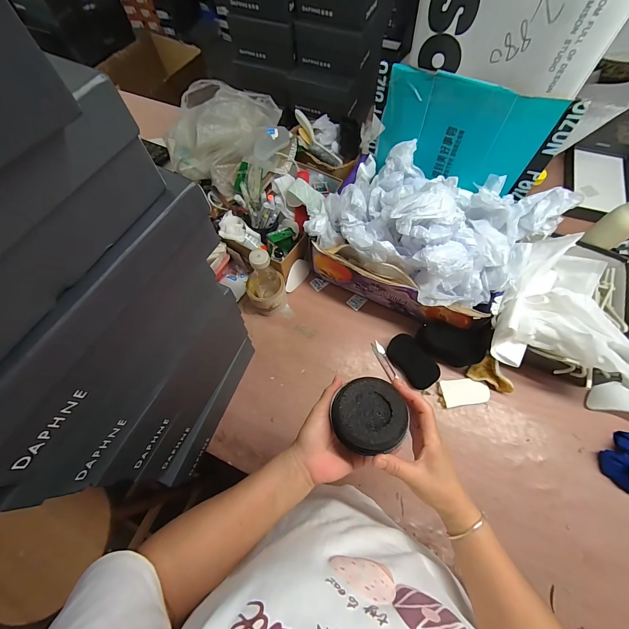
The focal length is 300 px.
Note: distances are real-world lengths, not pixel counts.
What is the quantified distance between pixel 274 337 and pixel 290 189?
0.356 meters

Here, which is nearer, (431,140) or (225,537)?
(225,537)

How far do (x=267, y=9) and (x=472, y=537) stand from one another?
1.131m

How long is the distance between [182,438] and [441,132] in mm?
771

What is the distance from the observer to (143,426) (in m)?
0.398

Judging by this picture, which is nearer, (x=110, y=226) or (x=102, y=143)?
(x=102, y=143)

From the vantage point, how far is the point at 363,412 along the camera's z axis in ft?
1.190

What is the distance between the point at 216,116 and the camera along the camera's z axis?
0.715 meters

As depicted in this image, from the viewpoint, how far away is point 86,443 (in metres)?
0.316

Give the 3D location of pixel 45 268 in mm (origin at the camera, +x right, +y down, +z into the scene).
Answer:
(-189, -32, 209)

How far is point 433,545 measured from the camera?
21.04 inches

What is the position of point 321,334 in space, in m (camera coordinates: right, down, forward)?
(0.017, 0.049, 0.720)

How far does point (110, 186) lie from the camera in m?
0.228

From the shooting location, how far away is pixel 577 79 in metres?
0.451

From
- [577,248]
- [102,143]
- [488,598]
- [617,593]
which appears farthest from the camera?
[577,248]

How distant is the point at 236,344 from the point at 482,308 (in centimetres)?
48.8

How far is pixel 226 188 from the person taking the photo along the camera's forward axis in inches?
29.96

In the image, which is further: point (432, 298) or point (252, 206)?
point (252, 206)

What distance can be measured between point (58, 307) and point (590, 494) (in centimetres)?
87.8

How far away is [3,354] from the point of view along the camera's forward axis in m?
0.207

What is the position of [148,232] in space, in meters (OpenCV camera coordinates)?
(-0.146, -0.072, 0.263)

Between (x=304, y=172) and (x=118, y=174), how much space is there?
0.651 metres

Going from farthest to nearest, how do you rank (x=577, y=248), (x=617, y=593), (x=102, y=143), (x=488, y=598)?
(x=577, y=248)
(x=617, y=593)
(x=488, y=598)
(x=102, y=143)
